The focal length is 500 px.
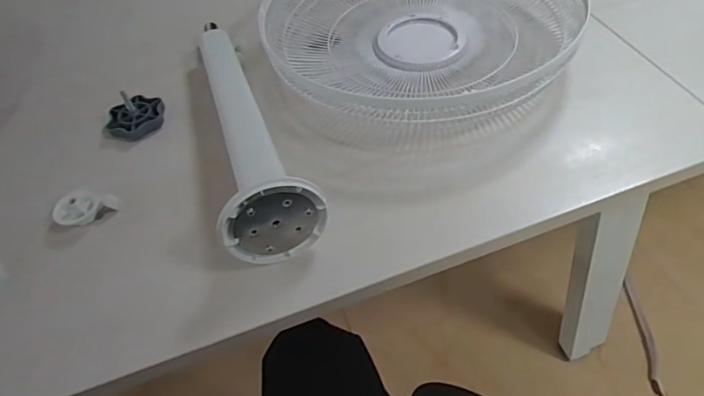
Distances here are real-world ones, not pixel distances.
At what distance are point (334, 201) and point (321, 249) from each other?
0.179ft

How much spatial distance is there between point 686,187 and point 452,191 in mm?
1140

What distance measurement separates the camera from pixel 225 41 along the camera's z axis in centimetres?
76.7

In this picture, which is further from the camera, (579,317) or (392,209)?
(579,317)

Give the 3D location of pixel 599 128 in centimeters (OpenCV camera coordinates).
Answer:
(31.6, -8.9, 62.0)

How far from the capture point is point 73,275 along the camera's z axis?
2.057ft

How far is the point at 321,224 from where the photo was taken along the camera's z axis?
526 mm

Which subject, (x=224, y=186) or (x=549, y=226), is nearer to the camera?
(x=549, y=226)

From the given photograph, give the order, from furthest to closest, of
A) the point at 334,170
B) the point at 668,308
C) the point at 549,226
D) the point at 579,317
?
the point at 668,308
the point at 579,317
the point at 334,170
the point at 549,226

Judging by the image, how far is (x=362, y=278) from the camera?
0.55 metres

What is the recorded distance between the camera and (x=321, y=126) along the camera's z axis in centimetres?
65.5

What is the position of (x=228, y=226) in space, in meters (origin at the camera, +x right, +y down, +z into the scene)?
(-0.116, 0.027, 0.486)

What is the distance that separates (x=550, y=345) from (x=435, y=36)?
33.20 inches

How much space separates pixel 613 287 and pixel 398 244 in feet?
2.12

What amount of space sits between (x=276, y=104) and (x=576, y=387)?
3.155 ft

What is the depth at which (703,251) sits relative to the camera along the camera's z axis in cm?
127.3

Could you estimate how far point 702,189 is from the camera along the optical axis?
1.34m

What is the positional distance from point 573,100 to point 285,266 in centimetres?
42.9

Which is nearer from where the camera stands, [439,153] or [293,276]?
[293,276]

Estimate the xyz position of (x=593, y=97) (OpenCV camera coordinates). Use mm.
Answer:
(322, -135, 646)

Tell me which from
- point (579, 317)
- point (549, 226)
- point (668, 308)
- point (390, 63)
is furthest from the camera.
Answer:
point (668, 308)

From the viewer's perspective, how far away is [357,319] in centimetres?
134.0

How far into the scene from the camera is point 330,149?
0.63 m
